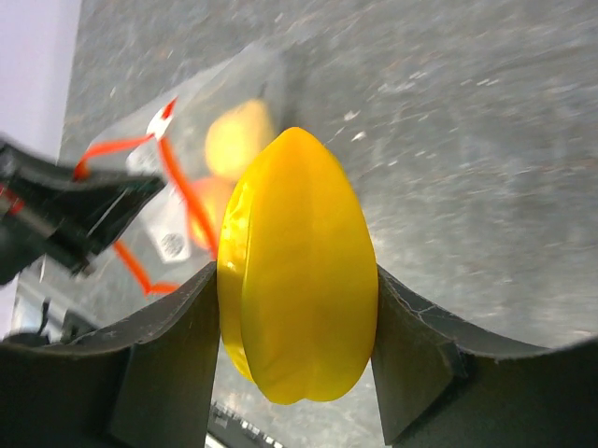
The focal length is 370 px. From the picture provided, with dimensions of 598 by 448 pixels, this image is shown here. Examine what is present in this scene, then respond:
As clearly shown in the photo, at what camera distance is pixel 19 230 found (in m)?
0.232

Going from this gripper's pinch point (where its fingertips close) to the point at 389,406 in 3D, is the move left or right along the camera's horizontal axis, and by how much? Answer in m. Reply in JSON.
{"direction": "right", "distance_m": 0.028}

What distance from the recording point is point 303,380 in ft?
0.390

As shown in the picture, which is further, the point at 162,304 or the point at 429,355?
the point at 162,304

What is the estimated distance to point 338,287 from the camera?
0.113 metres

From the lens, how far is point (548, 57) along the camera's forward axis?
0.937ft

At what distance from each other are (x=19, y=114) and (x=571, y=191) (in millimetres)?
858

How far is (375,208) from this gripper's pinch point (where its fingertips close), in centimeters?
22.4

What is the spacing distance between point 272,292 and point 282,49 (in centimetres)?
38.2

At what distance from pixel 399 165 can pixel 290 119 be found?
13.9cm

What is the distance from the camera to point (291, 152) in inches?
4.46

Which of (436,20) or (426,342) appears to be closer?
(426,342)

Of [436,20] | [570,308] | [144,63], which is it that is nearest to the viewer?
[570,308]

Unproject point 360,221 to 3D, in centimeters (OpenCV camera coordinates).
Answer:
(1.9, -0.1, 11.5)

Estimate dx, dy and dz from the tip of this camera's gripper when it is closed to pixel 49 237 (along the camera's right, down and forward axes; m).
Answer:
(-0.169, -0.008, 0.099)

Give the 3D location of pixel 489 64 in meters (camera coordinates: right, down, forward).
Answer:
(0.162, -0.137, 0.307)

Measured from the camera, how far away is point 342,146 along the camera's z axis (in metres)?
0.377

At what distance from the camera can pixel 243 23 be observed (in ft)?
1.482

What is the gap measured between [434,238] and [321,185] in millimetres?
245

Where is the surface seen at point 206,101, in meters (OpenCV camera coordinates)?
(-0.123, -0.165, 0.482)

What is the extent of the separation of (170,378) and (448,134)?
0.314 metres

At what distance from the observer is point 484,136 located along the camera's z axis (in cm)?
30.8

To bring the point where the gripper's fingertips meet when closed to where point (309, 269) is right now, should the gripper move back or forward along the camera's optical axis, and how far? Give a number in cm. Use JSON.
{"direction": "back", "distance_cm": 3.8}

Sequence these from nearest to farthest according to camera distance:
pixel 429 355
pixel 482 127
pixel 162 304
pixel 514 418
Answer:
pixel 514 418, pixel 429 355, pixel 162 304, pixel 482 127

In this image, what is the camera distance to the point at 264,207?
0.359ft

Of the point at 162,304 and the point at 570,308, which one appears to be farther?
the point at 570,308

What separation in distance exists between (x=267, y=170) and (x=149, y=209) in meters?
0.277
